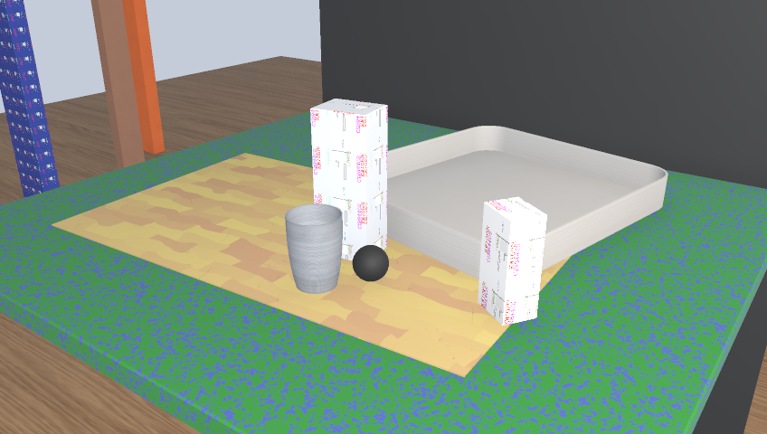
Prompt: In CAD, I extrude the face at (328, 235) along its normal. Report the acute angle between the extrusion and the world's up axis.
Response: 89 deg.

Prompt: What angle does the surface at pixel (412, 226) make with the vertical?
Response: 0 deg.

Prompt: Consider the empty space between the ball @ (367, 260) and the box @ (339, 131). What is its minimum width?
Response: 1.5 centimeters.

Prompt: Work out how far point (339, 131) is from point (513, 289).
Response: 24.9 centimeters.

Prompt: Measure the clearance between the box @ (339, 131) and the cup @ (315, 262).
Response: 3.4 centimeters.

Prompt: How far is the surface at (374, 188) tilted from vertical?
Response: 0 deg.

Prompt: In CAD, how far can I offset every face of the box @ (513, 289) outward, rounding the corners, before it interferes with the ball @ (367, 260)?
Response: 10.2 centimeters.

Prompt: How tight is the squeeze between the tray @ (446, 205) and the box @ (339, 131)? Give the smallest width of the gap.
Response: 2.0 centimeters.

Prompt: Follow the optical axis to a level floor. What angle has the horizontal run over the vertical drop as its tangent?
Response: 67 deg.

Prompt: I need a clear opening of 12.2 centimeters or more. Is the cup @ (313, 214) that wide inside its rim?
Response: No.

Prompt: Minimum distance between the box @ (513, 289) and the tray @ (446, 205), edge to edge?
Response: 2.6 centimeters.

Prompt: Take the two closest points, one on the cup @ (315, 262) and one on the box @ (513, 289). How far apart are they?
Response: 14.4 centimeters.

